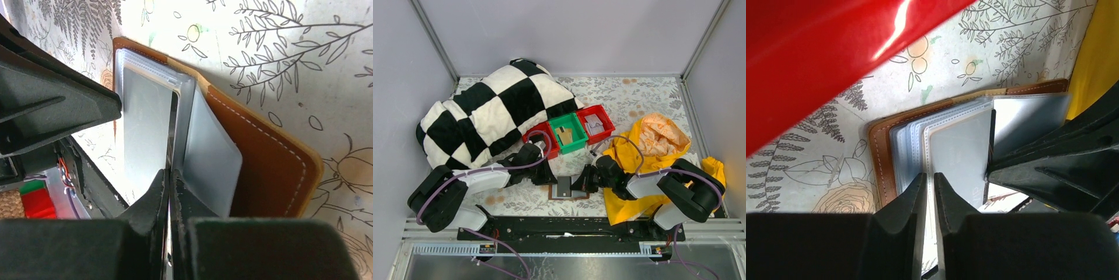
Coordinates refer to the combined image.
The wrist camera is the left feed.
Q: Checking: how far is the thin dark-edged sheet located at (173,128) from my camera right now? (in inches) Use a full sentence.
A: The distance from the camera to the thin dark-edged sheet located at (173,128) is 5.3in.
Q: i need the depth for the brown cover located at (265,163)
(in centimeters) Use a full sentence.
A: Seen from the camera, the brown cover located at (265,163) lies at a depth of 10.5cm.
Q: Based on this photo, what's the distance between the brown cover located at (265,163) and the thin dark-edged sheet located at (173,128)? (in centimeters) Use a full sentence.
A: Measured in 3D, the distance from the brown cover located at (265,163) to the thin dark-edged sheet located at (173,128) is 5.1cm.
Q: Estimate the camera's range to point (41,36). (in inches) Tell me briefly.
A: From the lens, point (41,36) is about 13.0in away.
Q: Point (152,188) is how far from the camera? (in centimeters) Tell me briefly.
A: Measured from the camera, point (152,188) is 10.6cm away.
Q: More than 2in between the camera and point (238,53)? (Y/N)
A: Y
